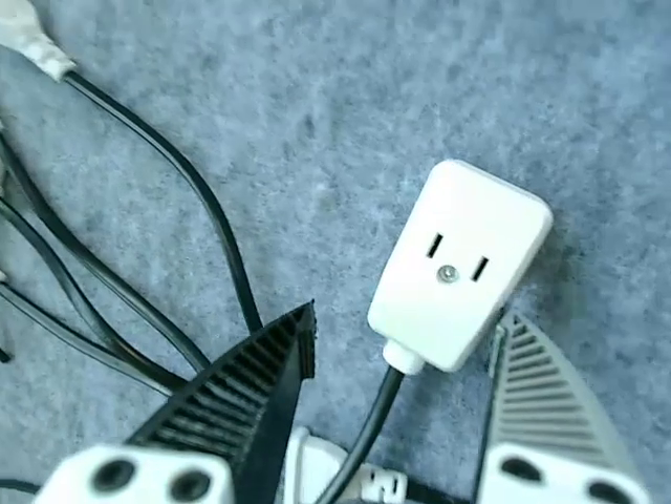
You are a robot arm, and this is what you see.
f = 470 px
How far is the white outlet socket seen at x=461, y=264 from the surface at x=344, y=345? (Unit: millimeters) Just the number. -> 54
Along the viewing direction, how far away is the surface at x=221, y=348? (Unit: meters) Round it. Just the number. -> 0.17
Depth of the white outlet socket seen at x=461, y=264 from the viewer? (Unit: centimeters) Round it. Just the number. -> 11
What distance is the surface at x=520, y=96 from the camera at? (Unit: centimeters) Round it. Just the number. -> 12
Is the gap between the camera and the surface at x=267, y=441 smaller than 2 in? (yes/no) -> no
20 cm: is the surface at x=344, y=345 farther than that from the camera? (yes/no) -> no
